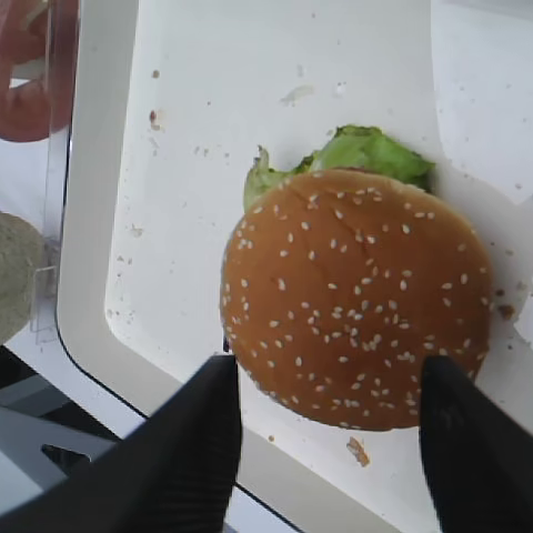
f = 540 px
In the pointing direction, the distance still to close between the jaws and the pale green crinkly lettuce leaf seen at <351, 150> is 3.8 inches.
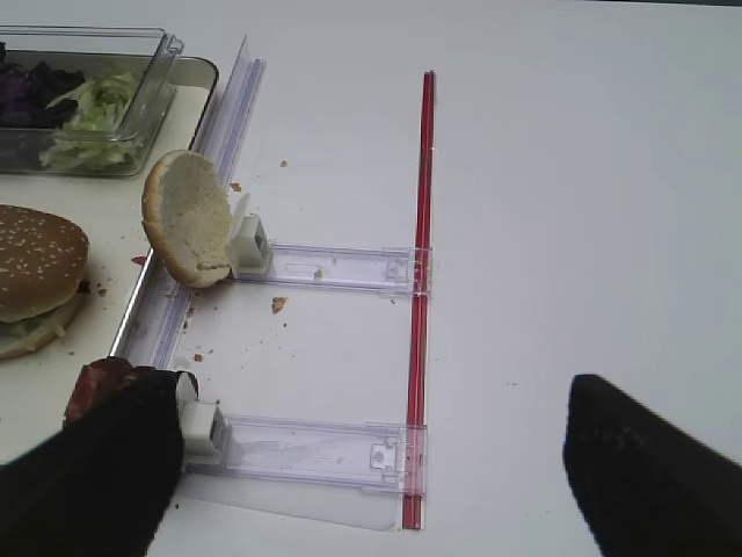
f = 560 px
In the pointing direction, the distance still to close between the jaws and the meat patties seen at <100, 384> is 5.6 inches.
